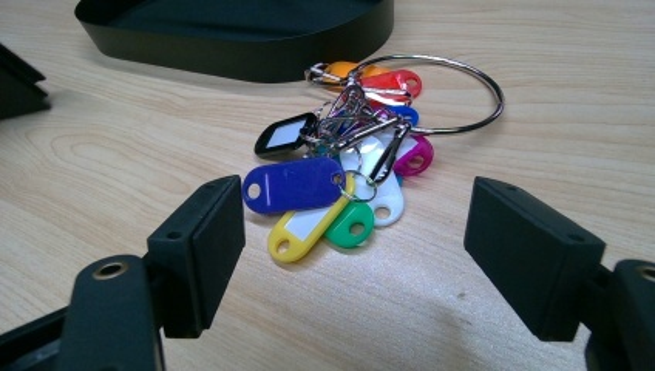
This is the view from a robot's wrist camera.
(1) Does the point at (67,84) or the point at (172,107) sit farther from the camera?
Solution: Checking the point at (67,84) against the point at (172,107), the farther from the camera turns out to be the point at (67,84).
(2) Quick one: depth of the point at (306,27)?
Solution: The depth of the point at (306,27) is 27.1 centimetres.
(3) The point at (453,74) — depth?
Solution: The point at (453,74) sits 20.6 centimetres from the camera.
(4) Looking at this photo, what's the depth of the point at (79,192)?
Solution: The point at (79,192) appears at a camera distance of 18.2 centimetres.
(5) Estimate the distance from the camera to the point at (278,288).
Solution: In this image, the depth of the point at (278,288) is roughly 13.1 centimetres.
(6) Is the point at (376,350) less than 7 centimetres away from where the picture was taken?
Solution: no
